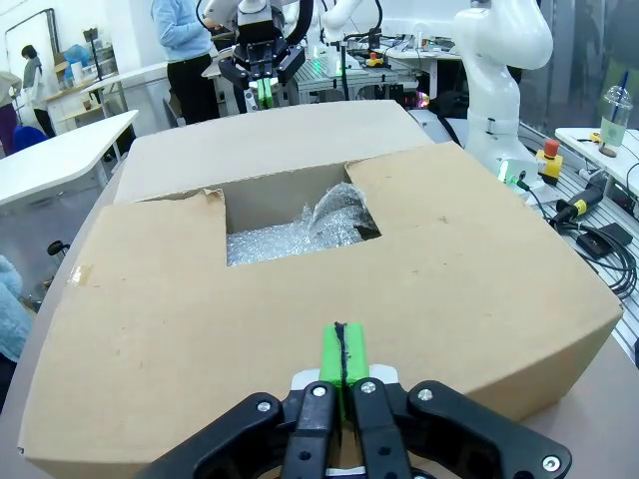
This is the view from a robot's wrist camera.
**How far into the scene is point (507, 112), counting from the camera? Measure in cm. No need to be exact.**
61 cm

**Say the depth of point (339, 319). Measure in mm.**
172 mm

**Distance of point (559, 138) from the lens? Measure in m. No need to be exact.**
0.86 m

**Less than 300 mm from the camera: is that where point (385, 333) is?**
Yes

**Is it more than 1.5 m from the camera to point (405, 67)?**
Yes

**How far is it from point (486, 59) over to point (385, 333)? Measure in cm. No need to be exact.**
65 cm

